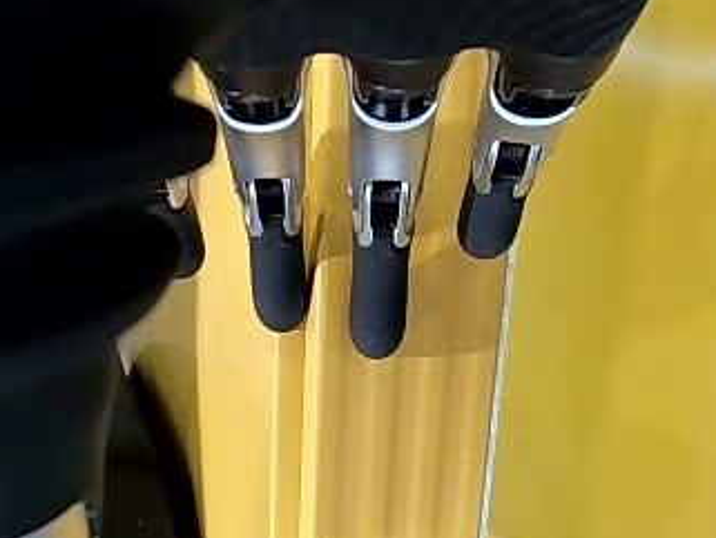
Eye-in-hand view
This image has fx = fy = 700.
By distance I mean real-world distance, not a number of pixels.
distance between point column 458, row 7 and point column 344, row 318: 7.3 cm
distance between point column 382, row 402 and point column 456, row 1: 9.3 cm
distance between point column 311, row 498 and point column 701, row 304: 30.9 cm
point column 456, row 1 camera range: 7.3 cm
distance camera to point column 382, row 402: 14.9 cm
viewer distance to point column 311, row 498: 14.9 cm
